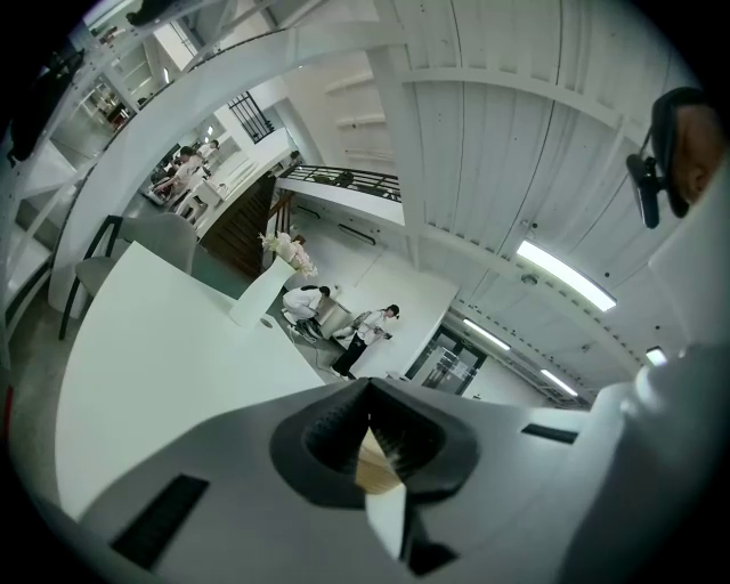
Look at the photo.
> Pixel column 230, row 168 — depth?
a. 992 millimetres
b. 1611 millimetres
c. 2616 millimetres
c.
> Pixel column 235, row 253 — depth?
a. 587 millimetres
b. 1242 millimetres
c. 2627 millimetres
c.
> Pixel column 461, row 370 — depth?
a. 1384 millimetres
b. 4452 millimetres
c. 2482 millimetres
b.
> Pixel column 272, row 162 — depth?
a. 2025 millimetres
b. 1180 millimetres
a.
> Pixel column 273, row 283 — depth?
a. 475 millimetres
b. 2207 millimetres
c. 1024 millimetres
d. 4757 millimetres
a.
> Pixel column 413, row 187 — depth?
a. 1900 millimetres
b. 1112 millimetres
a.
